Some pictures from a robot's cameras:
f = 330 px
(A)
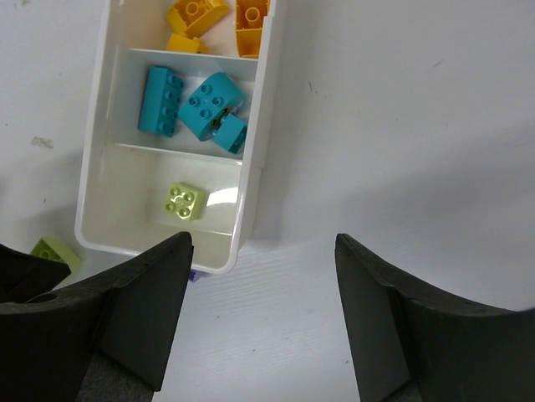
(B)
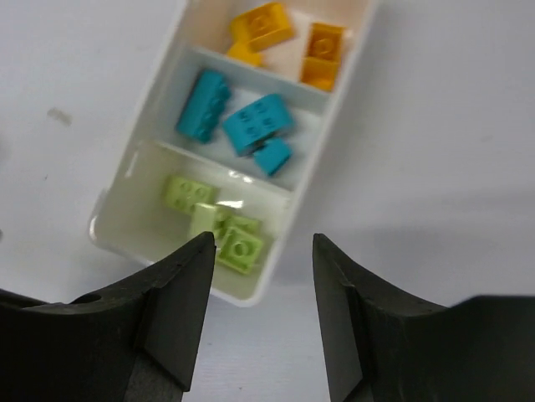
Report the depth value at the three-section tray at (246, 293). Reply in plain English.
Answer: About 24.6cm from the camera.
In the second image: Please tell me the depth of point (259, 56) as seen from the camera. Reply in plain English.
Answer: Close to 30.2cm.
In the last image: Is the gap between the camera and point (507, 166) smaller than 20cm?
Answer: No
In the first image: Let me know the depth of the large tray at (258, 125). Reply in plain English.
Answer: Approximately 25.4cm.
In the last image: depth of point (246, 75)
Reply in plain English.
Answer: Somewhere near 29.1cm.
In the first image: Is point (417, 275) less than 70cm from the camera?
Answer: Yes
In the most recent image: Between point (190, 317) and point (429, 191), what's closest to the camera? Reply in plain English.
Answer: Going with point (190, 317).
